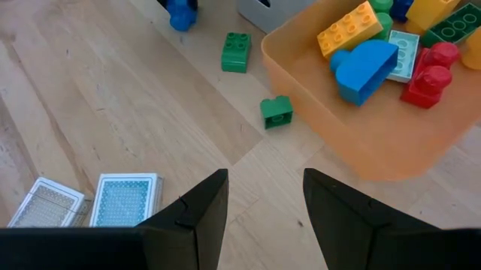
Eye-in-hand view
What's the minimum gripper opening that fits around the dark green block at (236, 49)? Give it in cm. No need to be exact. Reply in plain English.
The dark green block at (236, 49) is roughly 3 cm across.
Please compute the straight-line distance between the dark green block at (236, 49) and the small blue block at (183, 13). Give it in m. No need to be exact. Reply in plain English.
As the crow flies, the dark green block at (236, 49) to the small blue block at (183, 13) is 0.10 m.
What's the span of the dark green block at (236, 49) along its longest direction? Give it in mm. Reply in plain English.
Measured along its longest side, the dark green block at (236, 49) is about 51 mm.
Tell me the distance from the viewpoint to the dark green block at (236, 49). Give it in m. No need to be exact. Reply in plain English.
The dark green block at (236, 49) appears at a camera distance of 0.30 m.
